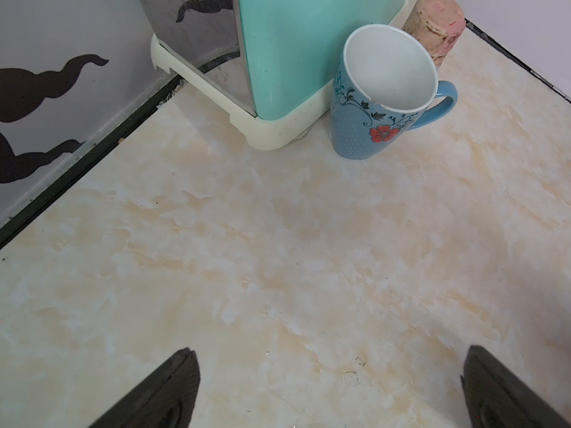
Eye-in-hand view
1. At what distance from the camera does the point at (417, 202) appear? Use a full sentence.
From the viewpoint of this photo, the point at (417, 202) is 29.5cm away.
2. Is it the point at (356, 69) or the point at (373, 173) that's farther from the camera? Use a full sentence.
From the camera's viewpoint, the farther of the point at (356, 69) and the point at (373, 173) is the point at (373, 173).
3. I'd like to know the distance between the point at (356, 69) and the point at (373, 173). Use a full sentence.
Between the point at (356, 69) and the point at (373, 173), the distance is 10.4cm.
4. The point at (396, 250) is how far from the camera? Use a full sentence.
The point at (396, 250) has a depth from the camera of 27.7cm.
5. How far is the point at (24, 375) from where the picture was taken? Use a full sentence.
The depth of the point at (24, 375) is 23.3cm.
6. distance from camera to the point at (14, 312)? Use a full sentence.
In this image, the depth of the point at (14, 312) is roughly 24.5cm.
